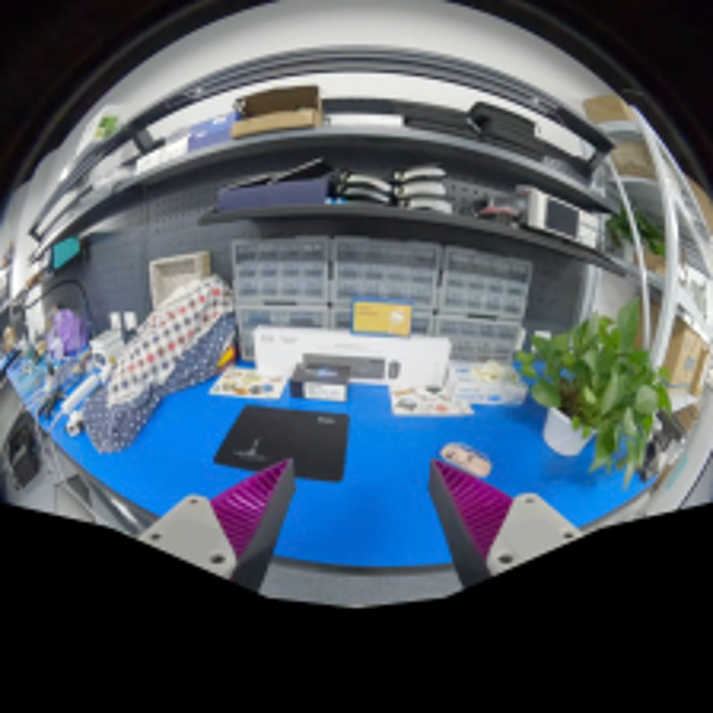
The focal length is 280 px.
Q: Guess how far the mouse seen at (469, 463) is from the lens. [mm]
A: Approximately 485 mm.
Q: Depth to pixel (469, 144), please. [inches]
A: Approximately 19.6 in.
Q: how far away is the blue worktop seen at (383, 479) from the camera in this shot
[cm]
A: Approximately 47.3 cm.
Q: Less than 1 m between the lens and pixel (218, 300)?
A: Yes.
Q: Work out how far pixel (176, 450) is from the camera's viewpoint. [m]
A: Approximately 0.485 m.
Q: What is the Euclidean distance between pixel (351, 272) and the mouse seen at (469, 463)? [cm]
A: Approximately 54.0 cm.
